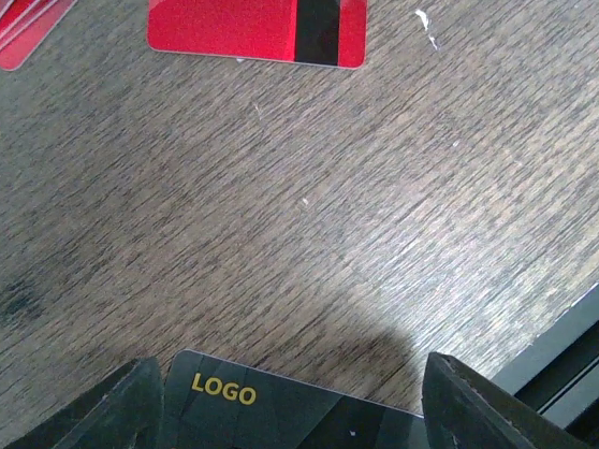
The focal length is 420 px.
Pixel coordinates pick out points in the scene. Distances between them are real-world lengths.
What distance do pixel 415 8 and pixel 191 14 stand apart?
0.06 m

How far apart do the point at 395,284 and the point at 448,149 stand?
0.121 feet

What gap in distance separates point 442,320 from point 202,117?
0.08 metres

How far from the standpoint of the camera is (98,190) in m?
0.10

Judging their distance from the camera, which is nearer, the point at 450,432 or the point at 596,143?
the point at 450,432

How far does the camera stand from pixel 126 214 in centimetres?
9.8

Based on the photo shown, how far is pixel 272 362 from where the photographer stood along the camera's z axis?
0.10 metres

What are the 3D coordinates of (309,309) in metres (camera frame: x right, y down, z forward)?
(0.002, 0.021, 0.102)

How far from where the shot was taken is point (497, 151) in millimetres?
110

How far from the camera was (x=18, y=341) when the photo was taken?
0.308 ft

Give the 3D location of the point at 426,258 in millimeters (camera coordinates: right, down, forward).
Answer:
(32, 9, 106)

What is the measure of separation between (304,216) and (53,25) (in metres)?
0.07

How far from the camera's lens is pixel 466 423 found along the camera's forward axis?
75 millimetres

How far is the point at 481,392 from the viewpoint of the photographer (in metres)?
0.07

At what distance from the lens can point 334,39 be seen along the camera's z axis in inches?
4.17

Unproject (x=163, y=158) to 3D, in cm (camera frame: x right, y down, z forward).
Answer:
(-3.2, -1.6, 10.0)

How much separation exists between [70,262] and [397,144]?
0.275 feet

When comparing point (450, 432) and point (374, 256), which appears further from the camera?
point (374, 256)

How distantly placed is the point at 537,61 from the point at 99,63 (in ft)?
0.37

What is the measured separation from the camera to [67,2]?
3.85 inches
